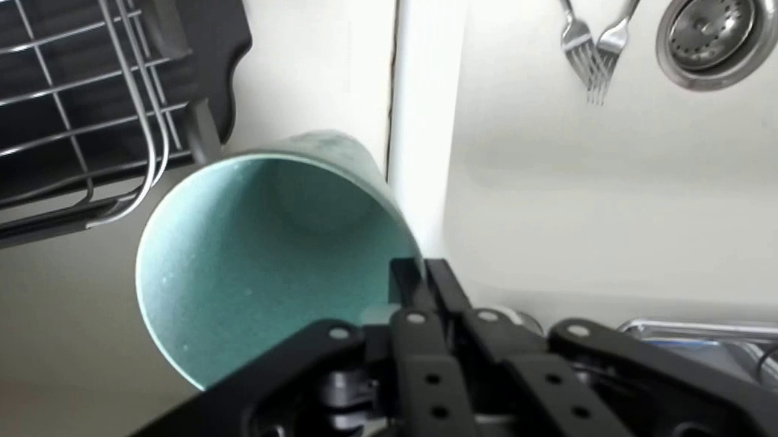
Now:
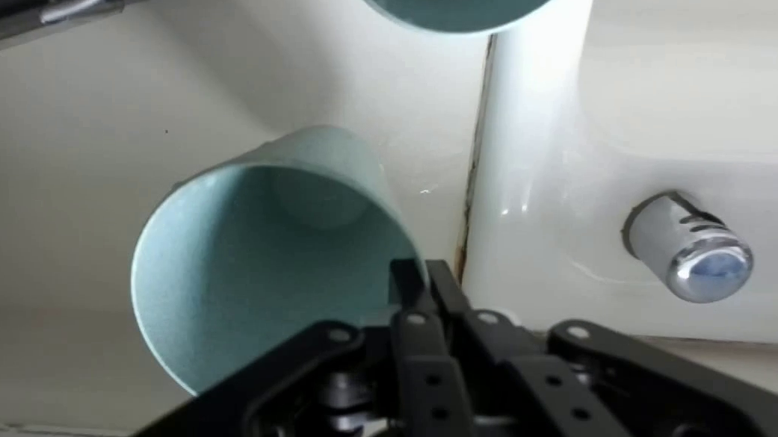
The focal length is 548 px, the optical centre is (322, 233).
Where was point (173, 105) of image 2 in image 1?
hidden
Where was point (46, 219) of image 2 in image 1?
[71, 321]
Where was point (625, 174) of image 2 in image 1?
[483, 300]
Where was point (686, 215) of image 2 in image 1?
hidden
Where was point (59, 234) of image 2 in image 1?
[80, 332]
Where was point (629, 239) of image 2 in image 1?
hidden
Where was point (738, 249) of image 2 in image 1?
hidden
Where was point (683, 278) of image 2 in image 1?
hidden
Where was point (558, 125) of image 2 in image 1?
hidden
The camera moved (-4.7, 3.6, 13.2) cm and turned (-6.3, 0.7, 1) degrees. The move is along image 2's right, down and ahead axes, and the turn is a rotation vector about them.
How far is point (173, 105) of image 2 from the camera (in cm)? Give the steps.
In image 1: hidden, so can't triangulate
Depth ≈ 31.7 cm
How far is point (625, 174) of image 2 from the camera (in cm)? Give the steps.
In image 1: (483, 300)
Lens distortion: small
Corrected for the turn = (483, 300) rotated by (6.3, -0.7, -1) degrees = (475, 237)
Disparity in x = 475 − 625 = -150 px
Pixels from centre = 475 − 322 = 153 px
Depth = (focal length × move right − pixels from centre × move ahead) / disparity = (548 × (-4.7) − 153 × 13.2) / (-150) = (-2575.6 − 2019.6) / (-150) = -4595.2 / (-150) = 30.6 cm
